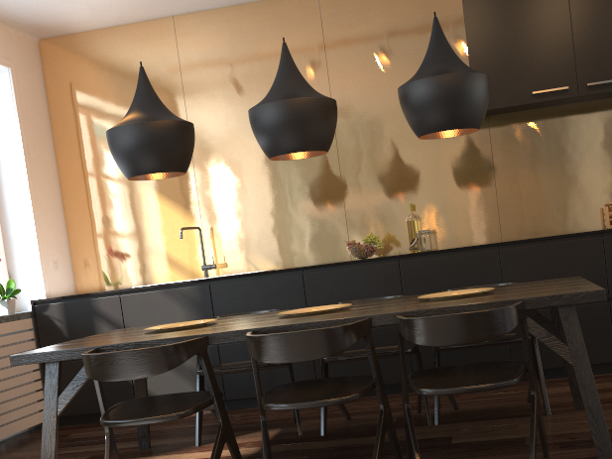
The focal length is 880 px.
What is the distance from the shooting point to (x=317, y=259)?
636 cm

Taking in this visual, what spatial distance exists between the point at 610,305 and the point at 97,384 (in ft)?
10.3

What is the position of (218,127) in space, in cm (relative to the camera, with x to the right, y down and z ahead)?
(-63, -73, 652)

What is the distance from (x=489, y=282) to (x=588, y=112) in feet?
4.82

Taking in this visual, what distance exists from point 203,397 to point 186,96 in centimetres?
334

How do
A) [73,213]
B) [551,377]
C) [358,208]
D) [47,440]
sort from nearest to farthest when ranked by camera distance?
[47,440] < [551,377] < [358,208] < [73,213]

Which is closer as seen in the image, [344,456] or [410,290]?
[344,456]

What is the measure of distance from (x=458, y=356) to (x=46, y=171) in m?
3.32

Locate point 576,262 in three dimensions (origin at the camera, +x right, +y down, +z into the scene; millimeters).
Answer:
(1656, 196, 5290)

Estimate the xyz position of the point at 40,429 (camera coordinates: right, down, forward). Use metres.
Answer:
(-1.83, 1.38, 6.03)

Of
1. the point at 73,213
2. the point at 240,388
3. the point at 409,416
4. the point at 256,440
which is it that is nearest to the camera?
the point at 409,416

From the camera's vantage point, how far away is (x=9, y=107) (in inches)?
250

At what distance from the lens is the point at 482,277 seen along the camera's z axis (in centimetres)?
541

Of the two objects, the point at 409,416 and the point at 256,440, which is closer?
the point at 409,416

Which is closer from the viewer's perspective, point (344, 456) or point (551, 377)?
point (344, 456)

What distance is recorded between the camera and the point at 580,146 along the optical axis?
597 centimetres

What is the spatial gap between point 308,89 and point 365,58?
2.34m

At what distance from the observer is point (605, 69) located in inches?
216

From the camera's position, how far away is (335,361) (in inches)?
183

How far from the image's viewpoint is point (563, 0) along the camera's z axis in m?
5.55

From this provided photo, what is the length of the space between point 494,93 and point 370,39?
3.58 feet

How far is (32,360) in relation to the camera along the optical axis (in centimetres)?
380

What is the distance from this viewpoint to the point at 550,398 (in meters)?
4.74
